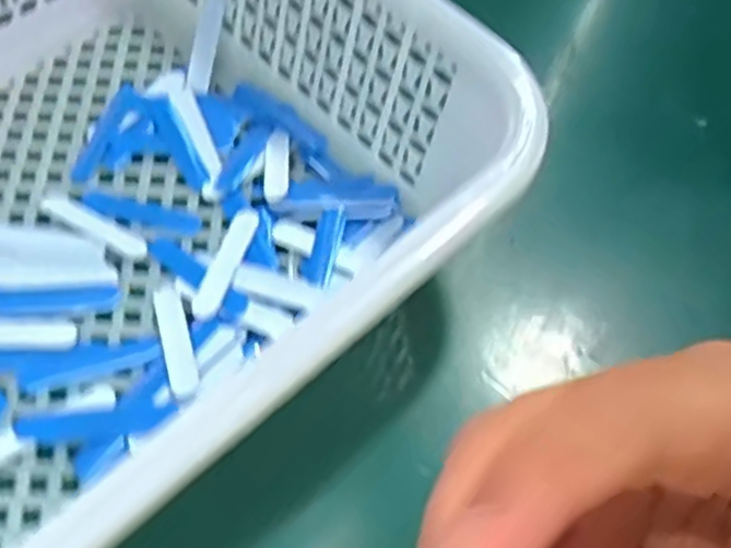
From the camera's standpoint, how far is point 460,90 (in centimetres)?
28.4

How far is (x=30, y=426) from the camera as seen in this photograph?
0.913 feet

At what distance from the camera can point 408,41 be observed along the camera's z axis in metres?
0.291

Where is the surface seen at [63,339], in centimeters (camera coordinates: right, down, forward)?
(-11.1, 2.4, 29.3)

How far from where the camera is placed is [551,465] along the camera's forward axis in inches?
4.38

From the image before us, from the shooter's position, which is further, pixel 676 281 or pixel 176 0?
pixel 676 281

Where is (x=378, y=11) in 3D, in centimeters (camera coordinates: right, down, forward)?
(0.5, -9.7, 29.5)

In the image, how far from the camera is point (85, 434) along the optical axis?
276 mm

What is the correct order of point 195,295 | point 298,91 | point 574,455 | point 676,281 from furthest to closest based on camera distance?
point 676,281 > point 298,91 > point 195,295 > point 574,455

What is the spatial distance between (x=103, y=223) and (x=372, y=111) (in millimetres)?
118

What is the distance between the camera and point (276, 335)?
296 millimetres

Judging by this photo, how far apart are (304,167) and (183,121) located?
57 millimetres

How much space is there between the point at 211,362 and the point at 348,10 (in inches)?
5.60

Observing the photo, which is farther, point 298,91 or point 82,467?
point 298,91

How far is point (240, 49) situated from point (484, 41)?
0.440ft

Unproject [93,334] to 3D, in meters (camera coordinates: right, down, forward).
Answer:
(-0.102, 0.022, 0.298)

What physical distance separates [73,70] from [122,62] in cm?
2.2

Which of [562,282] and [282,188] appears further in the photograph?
[562,282]

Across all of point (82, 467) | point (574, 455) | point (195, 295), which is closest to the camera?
point (574, 455)

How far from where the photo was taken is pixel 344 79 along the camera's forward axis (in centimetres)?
32.6

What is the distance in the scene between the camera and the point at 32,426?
0.913 ft

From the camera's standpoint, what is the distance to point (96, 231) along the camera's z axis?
319 mm

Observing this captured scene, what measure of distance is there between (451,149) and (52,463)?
181 millimetres
